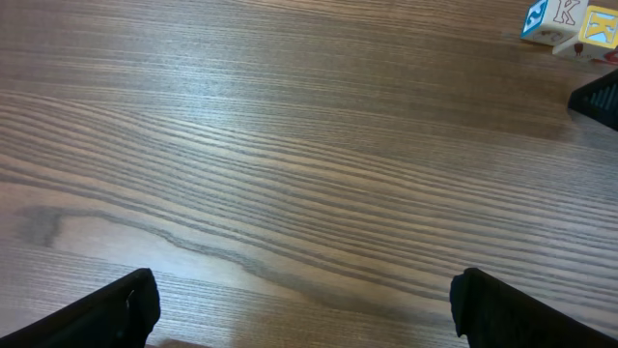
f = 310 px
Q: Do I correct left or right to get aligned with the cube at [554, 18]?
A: Right.
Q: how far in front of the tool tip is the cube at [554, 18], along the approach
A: Approximately 0.209 meters.
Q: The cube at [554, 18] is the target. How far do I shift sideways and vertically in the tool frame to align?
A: 0.198 meters right / 0.075 meters up.
